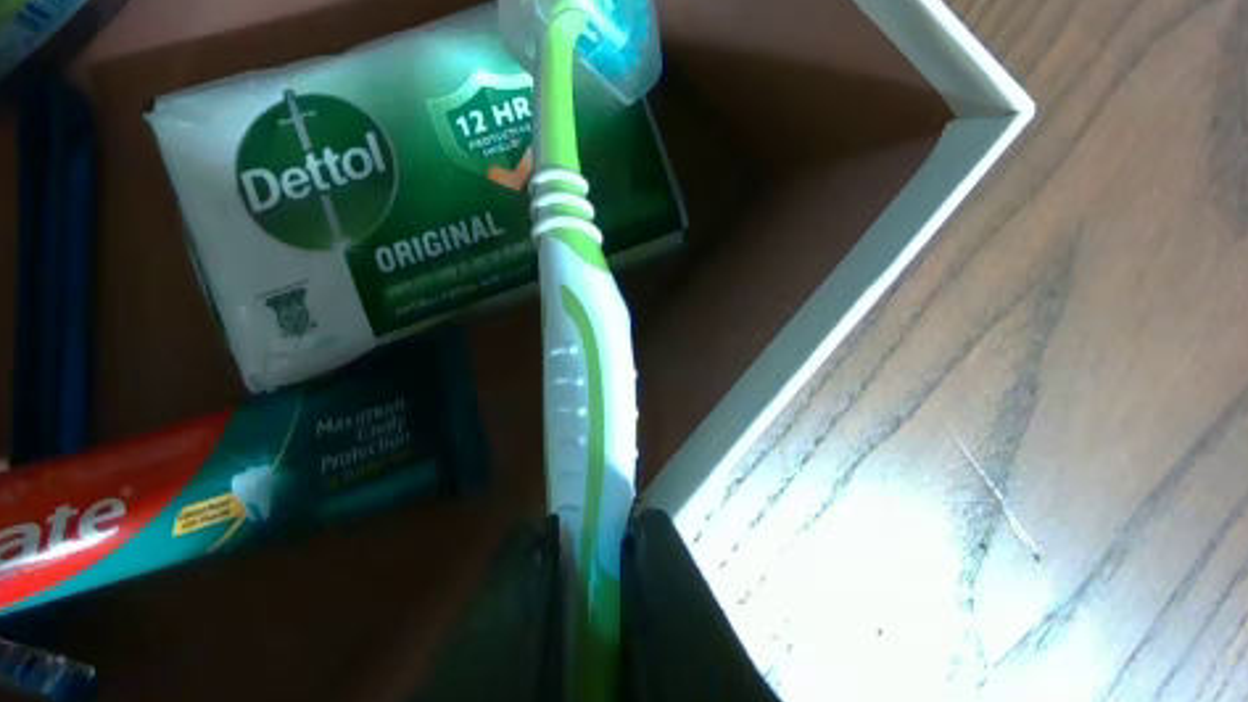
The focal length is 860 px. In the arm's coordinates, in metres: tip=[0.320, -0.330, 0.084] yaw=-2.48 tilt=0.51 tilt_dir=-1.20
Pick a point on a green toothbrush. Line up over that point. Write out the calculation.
Green toothbrush: pixel (576, 14)
Spot straight below the gripper: (503, 429)
Error right in the picture ≈ 0.006 m
Error up in the picture ≈ 0.071 m
Picture right, in the arm's axes = (cos(yaw), sin(yaw)) = (cos(-2.48), sin(-2.48)) = (-0.789, -0.614)
Picture up, in the arm's axes = (-sin(yaw), cos(yaw)) = (0.614, -0.789)
Move = error right * picture right + error up * picture up = 0.006 * (-0.789, -0.614) + 0.071 * (0.614, -0.789) = (0.039, -0.060) m
New position = tip + move = (0.320, -0.330) + (0.039, -0.060) = (0.359, -0.390) m
Distance to move = sqrt(0.039^2 + (-0.060)^2) = 0.072 m
Lined up already (within 0.02 m)? 0.072 >= 0.02, so no
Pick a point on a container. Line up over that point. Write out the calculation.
Container: pixel (840, 109)
Spot straight below the gripper: (503, 429)
Error right in the picture ≈ 0.051 m
Error up in the picture ≈ 0.059 m
Picture right, in the arm's axes = (cos(yaw), sin(yaw)) = (cos(-2.48), sin(-2.48)) = (-0.789, -0.614)
Picture up, in the arm's axes = (-sin(yaw), cos(yaw)) = (0.614, -0.789)
Move = error right * picture right + error up * picture up = 0.051 * (-0.789, -0.614) + 0.059 * (0.614, -0.789) = (-0.004, -0.078) m
New position = tip + move = (0.320, -0.330) + (-0.004, -0.078) = (0.316, -0.408) m
Distance to move = sqrt((-0.004)^2 + (-0.078)^2) = 0.078 m
Lined up already (within 0.02 m)? 0.078 >= 0.02, so no
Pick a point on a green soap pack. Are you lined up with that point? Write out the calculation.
Green soap pack: pixel (346, 159)
Spot straight below the gripper: (503, 429)
Error right in the picture ≈ -0.030 m
Error up in the picture ≈ 0.051 m
Picture right, in the arm's axes = (cos(yaw), sin(yaw)) = (cos(-2.48), sin(-2.48)) = (-0.789, -0.614)
Picture up, in the arm's axes = (-sin(yaw), cos(yaw)) = (0.614, -0.789)
Move = error right * picture right + error up * picture up = -0.030 * (-0.789, -0.614) + 0.051 * (0.614, -0.789) = (0.055, -0.022) m
New position = tip + move = (0.320, -0.330) + (0.055, -0.022) = (0.375, -0.352) m
Distance to move = sqrt(0.055^2 + (-0.022)^2) = 0.059 m
Lined up (within 0.02 m)? 0.059 >= 0.02, so no
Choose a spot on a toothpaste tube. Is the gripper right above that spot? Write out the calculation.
Toothpaste tube: pixel (354, 442)
Spot straight below the gripper: (503, 429)
Error right in the picture ≈ -0.028 m
Error up in the picture ≈ 0.002 m
Picture right, in the arm's axes = (cos(yaw), sin(yaw)) = (cos(-2.48), sin(-2.48)) = (-0.789, -0.614)
Picture up, in the arm's axes = (-sin(yaw), cos(yaw)) = (0.614, -0.789)
Move = error right * picture right + error up * picture up = -0.028 * (-0.789, -0.614) + 0.002 * (0.614, -0.789) = (0.023, 0.016) m
New position = tip + move = (0.320, -0.330) + (0.023, 0.016) = (0.343, -0.314) m
Distance to move = sqrt(0.023^2 + 0.016^2) = 0.028 m
Lined up (within 0.02 m)? 0.028 >= 0.02, so no
